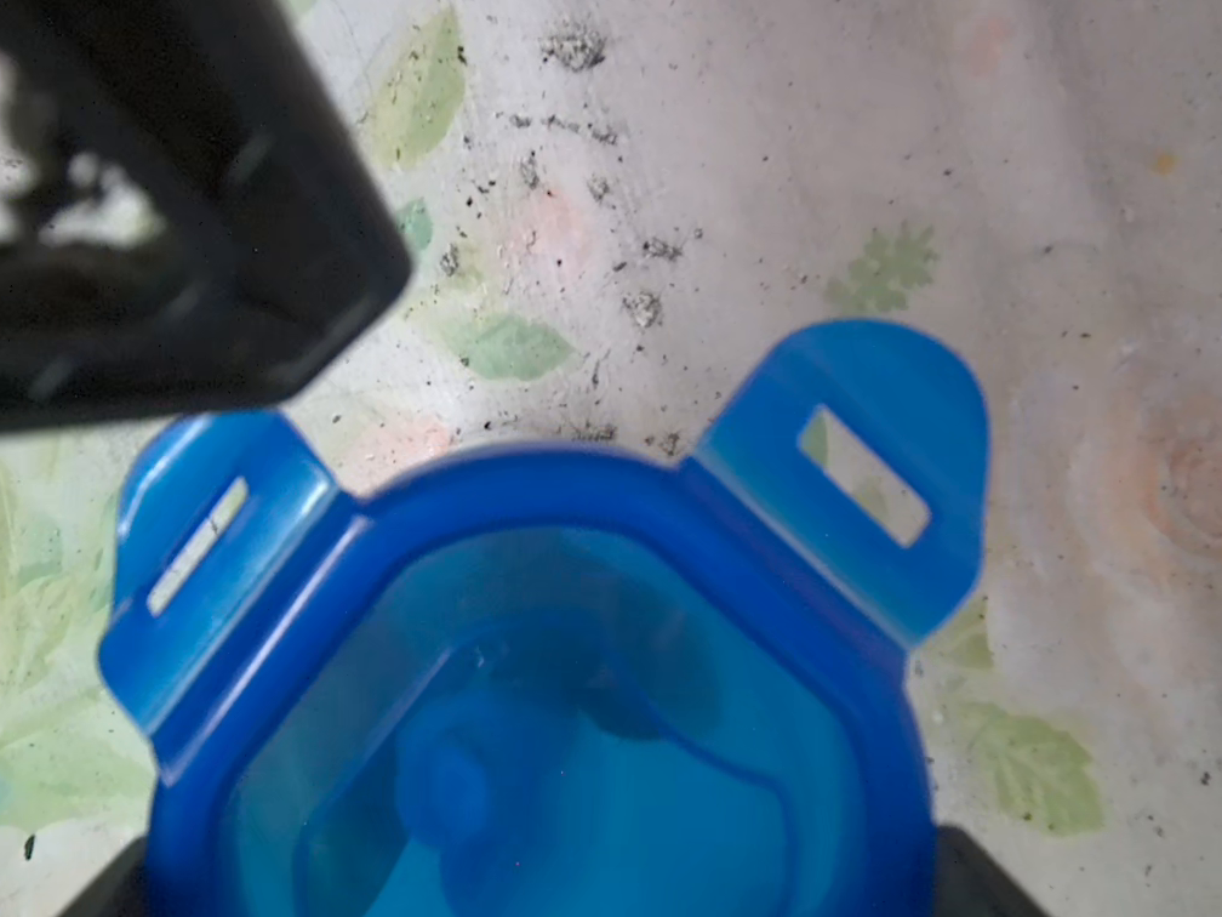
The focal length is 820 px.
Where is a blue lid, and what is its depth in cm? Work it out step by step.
Position in the image: (541, 820)
Opposite edges: (127, 709), (907, 709)
Apparent span = 907 - 127 = 780 px
True span ≈ 8.2 cm
Depth = focal length × true span / apparent span = 820 × 8.2 / 780 = 8.6 cm
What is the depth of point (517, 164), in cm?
23.2
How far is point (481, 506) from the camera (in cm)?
8.4
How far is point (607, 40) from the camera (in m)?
0.230
